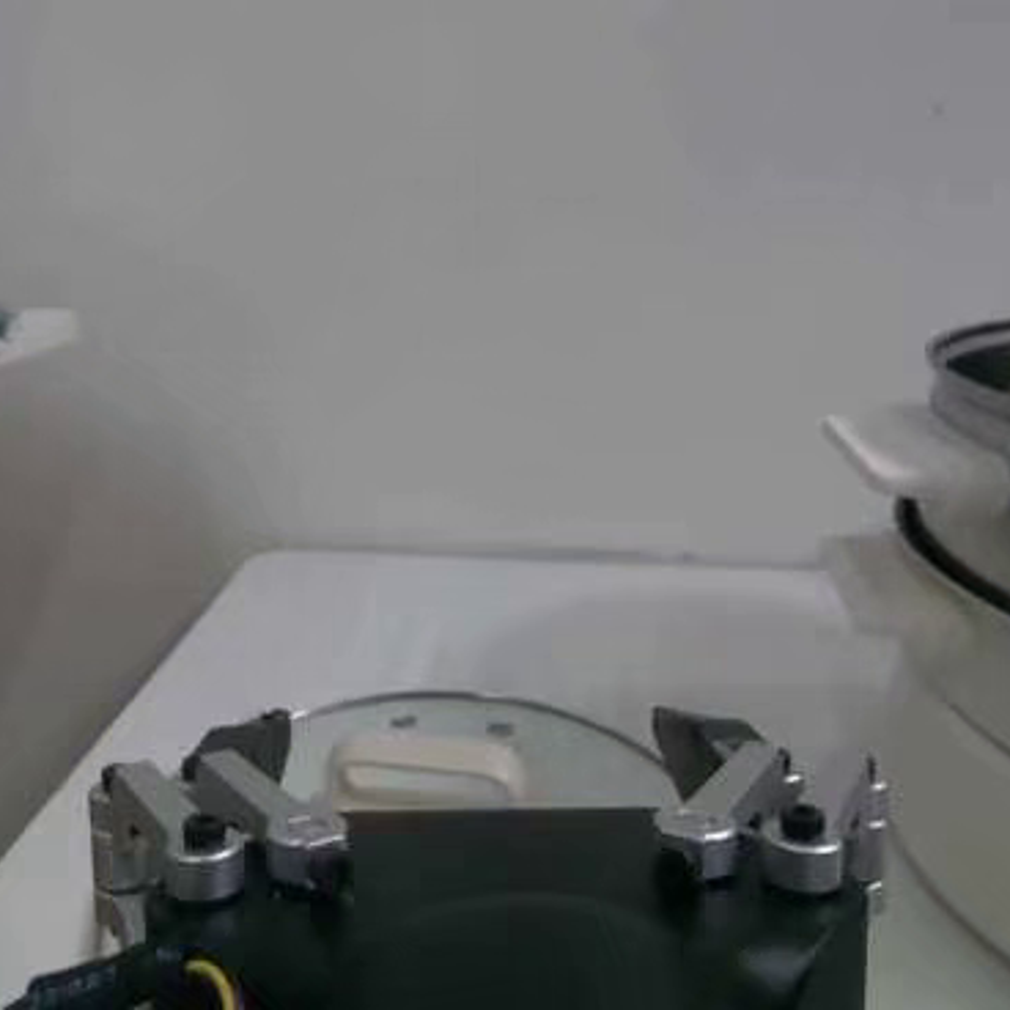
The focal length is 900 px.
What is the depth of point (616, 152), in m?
0.611
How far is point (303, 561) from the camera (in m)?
0.729
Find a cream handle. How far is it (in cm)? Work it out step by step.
Location: (393, 769)
Edge pixels: (327, 770), (522, 767)
Apparent size = √((522 − 327)² + (770 − 767)²) = 195 px
Real size ≈ 8.2 cm
Distance from the camera = focal length × real size ÷ apparent size = 900 × 8.2 ÷ 195 = 37.8 cm
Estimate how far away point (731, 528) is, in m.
0.693
